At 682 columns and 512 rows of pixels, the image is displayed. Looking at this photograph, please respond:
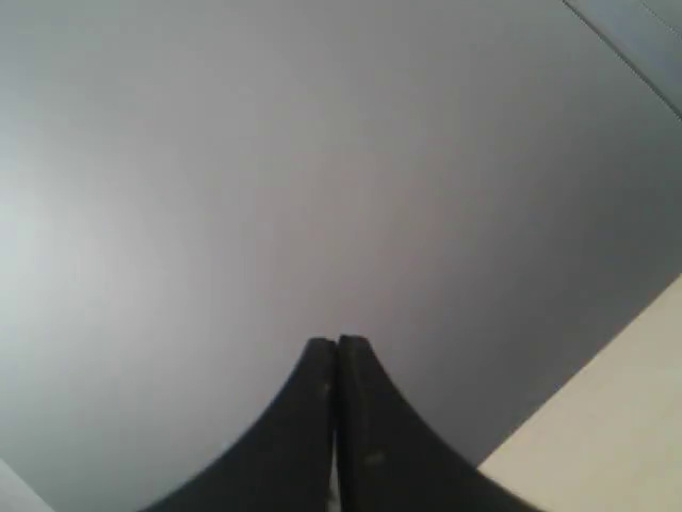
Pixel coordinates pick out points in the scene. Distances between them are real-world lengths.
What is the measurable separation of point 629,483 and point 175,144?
771mm

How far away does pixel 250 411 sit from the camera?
0.90 m

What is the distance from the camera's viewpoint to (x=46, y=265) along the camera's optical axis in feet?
3.01

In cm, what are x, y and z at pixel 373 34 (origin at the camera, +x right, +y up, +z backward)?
(5.4, 31.9, -85.0)

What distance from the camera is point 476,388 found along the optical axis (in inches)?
34.12

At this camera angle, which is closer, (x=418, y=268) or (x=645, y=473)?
(x=645, y=473)

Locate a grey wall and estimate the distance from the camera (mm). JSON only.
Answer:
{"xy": [321, 160], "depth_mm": 867}

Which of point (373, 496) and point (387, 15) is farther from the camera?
point (387, 15)

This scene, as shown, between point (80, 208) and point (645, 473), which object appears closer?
point (645, 473)

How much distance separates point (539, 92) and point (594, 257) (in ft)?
0.89

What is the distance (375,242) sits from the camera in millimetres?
865

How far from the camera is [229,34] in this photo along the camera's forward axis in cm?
87.3

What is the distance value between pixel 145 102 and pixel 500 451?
0.76 meters

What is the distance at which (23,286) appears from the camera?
924mm

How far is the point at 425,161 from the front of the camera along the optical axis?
0.85 meters

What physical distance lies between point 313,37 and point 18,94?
51.5 cm

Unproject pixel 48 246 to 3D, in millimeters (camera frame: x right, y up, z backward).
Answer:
(-502, -24, -915)

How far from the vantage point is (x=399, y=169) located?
854 mm
